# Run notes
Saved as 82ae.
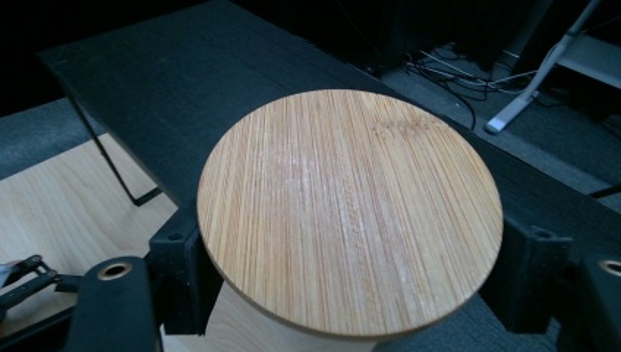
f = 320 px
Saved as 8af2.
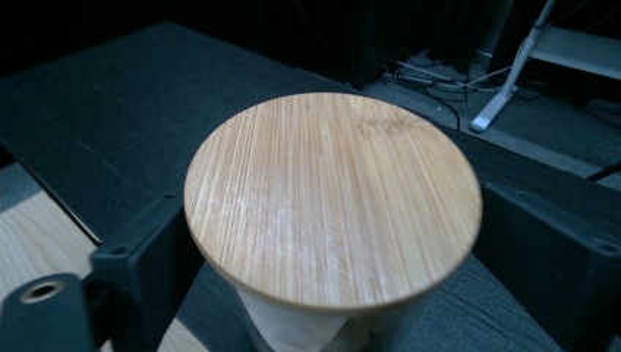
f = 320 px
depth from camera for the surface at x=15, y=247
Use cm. ~43.6 cm
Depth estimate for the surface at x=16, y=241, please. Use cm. ~44.3 cm
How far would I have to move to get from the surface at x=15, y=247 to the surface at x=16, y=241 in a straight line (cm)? ~1.0 cm
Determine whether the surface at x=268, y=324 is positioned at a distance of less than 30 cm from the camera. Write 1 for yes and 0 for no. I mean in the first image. 0
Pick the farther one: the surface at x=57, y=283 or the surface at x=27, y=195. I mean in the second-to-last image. the surface at x=27, y=195
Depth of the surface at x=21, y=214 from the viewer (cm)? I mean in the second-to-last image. ~45.2 cm
